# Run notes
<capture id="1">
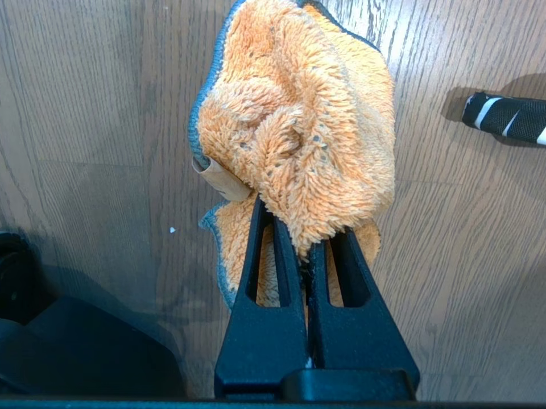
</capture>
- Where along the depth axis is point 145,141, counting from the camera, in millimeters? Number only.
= 414
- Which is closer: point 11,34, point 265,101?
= point 265,101
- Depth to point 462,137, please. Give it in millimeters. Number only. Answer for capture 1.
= 410
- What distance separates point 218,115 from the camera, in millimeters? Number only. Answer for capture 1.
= 126
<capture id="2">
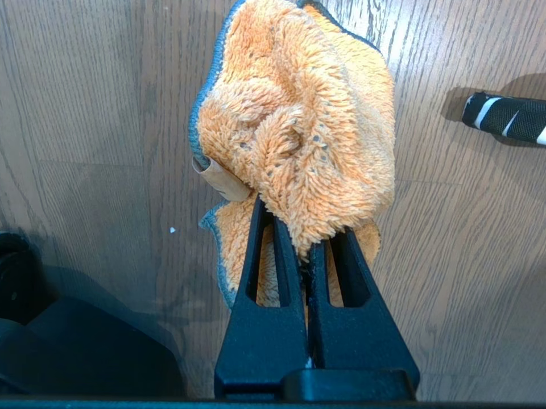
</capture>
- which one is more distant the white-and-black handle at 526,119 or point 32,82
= point 32,82
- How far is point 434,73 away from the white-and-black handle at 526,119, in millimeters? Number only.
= 109
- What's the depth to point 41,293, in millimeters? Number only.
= 495
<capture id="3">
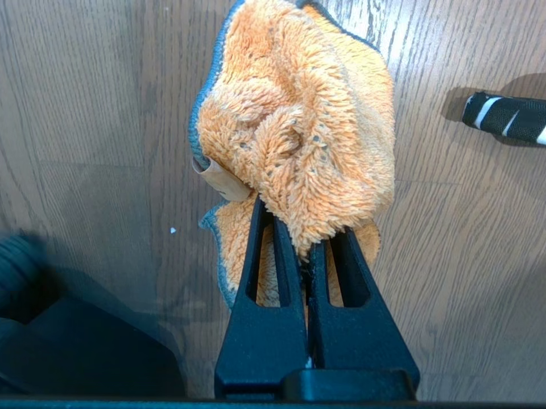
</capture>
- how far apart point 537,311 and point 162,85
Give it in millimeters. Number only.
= 573
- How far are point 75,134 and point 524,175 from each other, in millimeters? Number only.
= 522
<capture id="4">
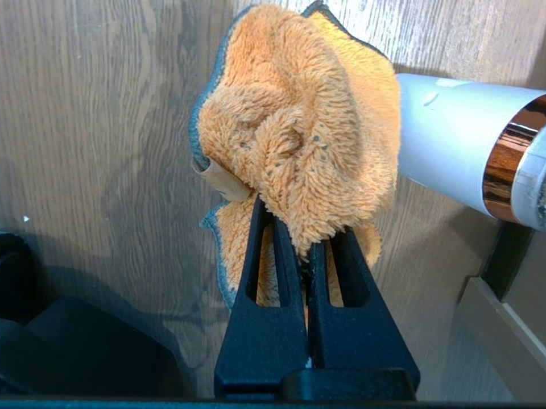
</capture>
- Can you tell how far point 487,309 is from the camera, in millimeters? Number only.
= 441
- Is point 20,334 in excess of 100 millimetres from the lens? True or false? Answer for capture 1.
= True
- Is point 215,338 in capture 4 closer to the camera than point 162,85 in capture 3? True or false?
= False
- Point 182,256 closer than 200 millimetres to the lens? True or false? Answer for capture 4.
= False
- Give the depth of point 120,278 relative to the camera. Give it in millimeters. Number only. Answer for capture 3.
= 489
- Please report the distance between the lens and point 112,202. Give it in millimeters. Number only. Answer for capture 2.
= 445
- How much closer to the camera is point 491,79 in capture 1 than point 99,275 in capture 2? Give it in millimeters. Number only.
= 103
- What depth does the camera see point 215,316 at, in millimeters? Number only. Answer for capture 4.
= 512
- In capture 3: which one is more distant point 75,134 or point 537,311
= point 537,311
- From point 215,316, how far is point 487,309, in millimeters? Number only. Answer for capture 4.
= 347
